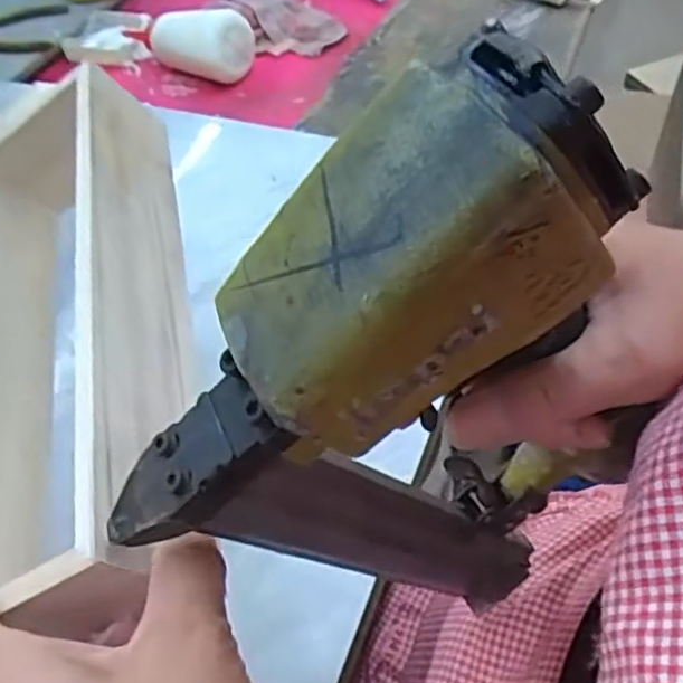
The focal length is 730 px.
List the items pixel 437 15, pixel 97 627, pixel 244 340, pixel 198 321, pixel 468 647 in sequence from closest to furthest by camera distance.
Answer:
pixel 244 340
pixel 97 627
pixel 468 647
pixel 198 321
pixel 437 15

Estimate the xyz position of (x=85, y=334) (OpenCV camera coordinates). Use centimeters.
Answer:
(-9.2, -0.3, 26.3)

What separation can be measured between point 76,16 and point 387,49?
1.207 ft

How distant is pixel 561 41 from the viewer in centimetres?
71.5

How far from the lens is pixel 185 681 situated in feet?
0.60

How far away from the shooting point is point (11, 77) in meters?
0.74

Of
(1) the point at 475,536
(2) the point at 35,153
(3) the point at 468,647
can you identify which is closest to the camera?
(1) the point at 475,536

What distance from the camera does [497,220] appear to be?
6.06 inches

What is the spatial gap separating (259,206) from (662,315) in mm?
404

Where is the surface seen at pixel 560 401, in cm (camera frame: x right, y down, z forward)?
(6.4, 1.8, 21.4)

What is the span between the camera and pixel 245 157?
0.60 metres

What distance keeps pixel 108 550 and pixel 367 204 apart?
127mm

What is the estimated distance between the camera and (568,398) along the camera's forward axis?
21.3cm

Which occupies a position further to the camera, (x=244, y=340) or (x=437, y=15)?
(x=437, y=15)

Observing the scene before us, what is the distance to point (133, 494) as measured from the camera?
0.21 m

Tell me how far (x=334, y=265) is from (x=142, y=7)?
0.78 m

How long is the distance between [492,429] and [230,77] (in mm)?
600

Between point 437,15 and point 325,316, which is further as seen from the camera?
point 437,15

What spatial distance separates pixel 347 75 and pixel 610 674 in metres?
0.63

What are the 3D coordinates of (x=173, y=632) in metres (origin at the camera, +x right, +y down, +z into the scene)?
(-0.044, 0.077, 0.196)

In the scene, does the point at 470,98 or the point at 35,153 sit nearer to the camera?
the point at 470,98

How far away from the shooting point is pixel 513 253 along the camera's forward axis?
0.16m

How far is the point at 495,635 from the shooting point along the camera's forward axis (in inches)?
14.02
